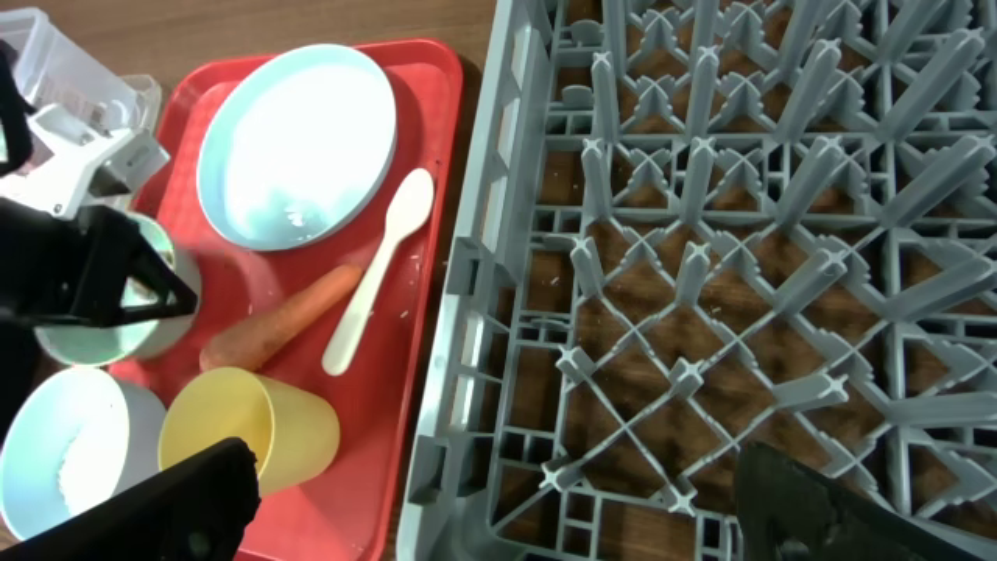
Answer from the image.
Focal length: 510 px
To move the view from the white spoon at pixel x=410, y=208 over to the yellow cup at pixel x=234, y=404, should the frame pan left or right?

Left.

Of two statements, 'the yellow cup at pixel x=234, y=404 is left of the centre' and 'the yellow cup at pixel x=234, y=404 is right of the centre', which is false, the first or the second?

The second.

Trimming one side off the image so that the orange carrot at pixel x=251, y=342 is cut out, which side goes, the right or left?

Left.

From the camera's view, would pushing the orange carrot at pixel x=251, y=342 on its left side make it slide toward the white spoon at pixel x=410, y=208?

Yes.

